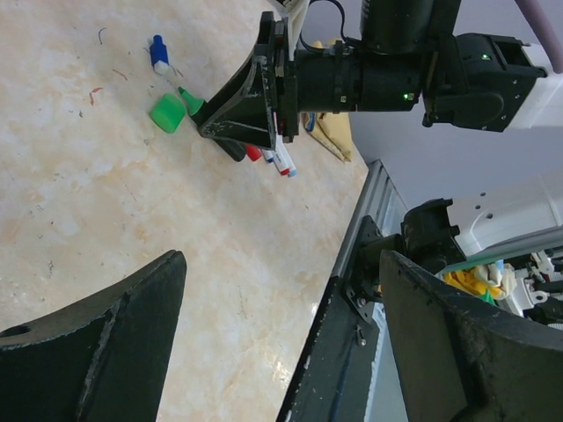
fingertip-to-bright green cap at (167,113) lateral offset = Left 105 millimeters.
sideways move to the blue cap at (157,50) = Left 122 millimeters.
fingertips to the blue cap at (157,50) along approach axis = 277 millimeters.
